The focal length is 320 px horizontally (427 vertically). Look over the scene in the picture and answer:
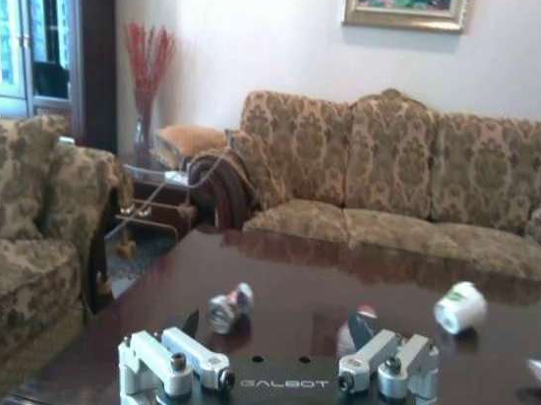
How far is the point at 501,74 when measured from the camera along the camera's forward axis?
2187 millimetres

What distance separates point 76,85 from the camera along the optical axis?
2224mm

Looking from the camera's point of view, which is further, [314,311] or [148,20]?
[148,20]

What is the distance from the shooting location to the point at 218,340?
590 millimetres

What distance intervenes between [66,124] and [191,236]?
25.19 inches

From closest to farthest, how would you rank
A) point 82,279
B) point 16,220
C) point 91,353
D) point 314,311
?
1. point 91,353
2. point 314,311
3. point 16,220
4. point 82,279

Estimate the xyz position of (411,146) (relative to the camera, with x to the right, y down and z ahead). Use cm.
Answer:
(88.0, -26.0, 203.4)

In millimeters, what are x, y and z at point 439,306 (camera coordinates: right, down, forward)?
(388, 180, 743)

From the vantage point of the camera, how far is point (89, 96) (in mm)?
2298

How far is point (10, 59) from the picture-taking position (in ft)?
7.520

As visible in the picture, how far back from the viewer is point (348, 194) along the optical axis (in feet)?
6.746

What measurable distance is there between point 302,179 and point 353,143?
373 mm

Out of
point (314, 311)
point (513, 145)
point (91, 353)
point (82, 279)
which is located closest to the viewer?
point (91, 353)

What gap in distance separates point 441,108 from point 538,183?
2.161 feet

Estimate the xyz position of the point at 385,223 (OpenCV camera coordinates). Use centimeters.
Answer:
(60.4, 8.5, 170.9)

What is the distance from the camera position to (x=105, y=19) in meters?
2.408

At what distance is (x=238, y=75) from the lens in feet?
8.006

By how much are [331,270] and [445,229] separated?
3.905 feet

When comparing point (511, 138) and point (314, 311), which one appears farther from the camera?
point (511, 138)

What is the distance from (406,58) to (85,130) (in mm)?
2328

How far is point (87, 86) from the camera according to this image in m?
2.268

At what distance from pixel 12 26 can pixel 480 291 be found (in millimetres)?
3038

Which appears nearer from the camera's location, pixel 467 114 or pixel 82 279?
pixel 82 279
